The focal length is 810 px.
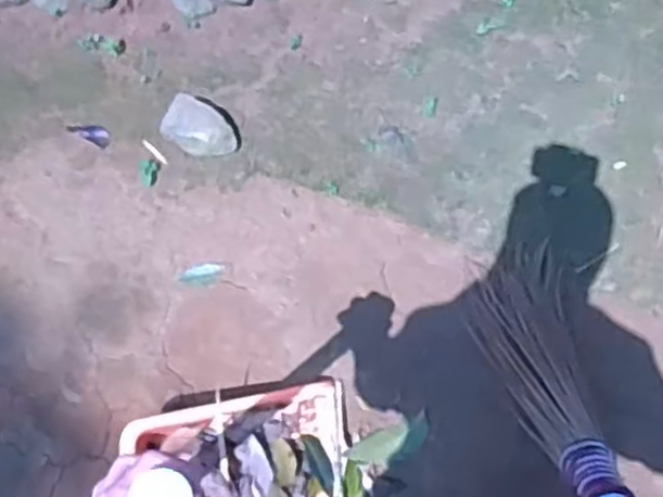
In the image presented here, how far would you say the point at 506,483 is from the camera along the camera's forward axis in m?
1.16

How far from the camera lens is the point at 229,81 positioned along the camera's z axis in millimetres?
1359

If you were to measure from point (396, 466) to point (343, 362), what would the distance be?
17.3cm

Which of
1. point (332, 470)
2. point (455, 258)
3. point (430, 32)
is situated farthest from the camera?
point (430, 32)

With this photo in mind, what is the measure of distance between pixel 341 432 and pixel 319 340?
5.77 inches

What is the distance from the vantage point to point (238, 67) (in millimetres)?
1367

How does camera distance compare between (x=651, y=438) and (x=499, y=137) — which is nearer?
(x=651, y=438)

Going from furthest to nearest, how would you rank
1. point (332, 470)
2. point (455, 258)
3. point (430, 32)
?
point (430, 32), point (455, 258), point (332, 470)

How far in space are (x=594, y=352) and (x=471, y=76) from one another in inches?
19.18

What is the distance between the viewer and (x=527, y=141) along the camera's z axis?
1302mm

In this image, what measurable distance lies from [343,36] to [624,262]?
591 millimetres

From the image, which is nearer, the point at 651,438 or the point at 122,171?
the point at 651,438

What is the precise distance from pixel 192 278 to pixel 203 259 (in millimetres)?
36

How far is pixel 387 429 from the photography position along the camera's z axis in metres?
1.19

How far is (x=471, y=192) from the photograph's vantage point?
1288 millimetres

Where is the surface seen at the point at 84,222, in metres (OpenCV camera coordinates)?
(-0.390, -0.040, 1.288)

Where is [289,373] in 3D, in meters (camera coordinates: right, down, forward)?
(-0.064, 0.189, 1.219)

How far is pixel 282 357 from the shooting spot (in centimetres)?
122.9

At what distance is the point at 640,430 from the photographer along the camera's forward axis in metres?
1.19

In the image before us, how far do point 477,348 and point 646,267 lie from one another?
29.7 cm

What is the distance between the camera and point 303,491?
1122 millimetres

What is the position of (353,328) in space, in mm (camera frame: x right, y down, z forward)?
(33, 123, 1248)
